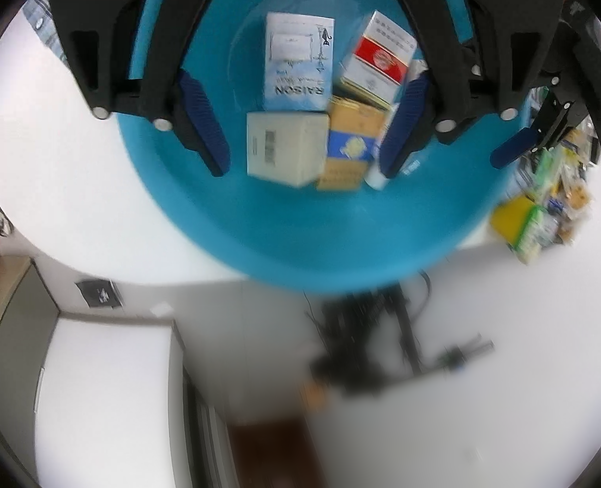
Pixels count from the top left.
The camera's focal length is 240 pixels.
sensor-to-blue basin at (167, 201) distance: 12.3 cm.
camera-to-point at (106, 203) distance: 19.7 cm.
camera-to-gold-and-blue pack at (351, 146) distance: 20.5 cm.
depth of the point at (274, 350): 176.1 cm.
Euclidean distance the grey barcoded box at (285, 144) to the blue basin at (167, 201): 9.3 cm.
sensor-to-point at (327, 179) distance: 22.2 cm.
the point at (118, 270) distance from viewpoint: 24.7 cm.
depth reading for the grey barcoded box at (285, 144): 16.8 cm.
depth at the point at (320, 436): 247.0 cm.
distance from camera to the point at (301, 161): 17.0 cm.
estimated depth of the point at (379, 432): 129.6 cm.
